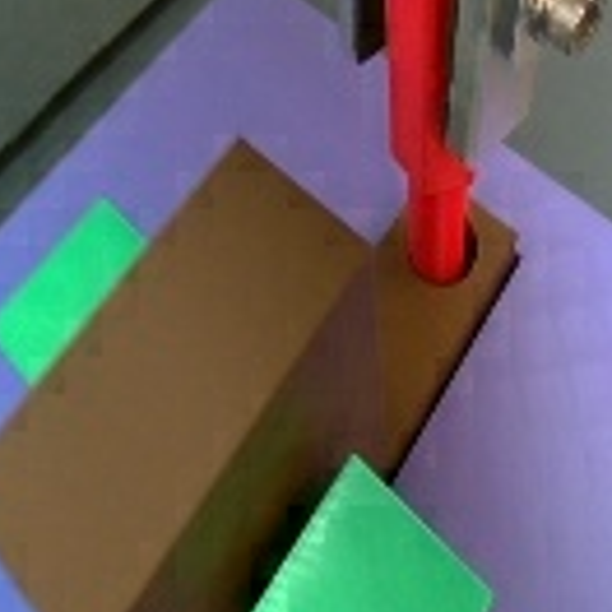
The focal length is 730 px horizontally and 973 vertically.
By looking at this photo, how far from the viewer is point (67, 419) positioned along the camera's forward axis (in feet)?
0.362

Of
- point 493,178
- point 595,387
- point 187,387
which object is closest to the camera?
point 187,387

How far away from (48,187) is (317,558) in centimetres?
14.8

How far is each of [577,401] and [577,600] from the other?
3.8cm

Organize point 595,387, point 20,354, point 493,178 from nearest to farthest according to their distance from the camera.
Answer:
1. point 20,354
2. point 595,387
3. point 493,178

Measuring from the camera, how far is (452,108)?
136 millimetres

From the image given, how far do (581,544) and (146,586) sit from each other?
11.2cm

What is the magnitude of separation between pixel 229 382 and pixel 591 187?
0.676ft

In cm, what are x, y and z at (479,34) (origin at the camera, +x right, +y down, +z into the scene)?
(2.9, -3.4, 11.7)

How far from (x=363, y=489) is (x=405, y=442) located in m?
0.057

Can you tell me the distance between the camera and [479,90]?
0.126 metres

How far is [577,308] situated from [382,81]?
8.4 centimetres

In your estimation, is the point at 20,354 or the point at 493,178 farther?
the point at 493,178

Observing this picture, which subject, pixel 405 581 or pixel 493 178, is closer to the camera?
pixel 405 581

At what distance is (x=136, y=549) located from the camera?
0.102 metres

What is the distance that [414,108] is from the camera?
14.8 cm

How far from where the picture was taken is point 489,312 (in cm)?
20.0

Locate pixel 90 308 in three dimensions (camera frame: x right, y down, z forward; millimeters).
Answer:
(-42, 0, 148)

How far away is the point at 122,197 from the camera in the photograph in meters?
0.228

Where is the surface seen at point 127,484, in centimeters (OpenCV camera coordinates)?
(-2.4, 1.8, 10.6)

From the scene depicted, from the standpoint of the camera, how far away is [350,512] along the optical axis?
0.126m

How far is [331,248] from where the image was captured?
0.380ft
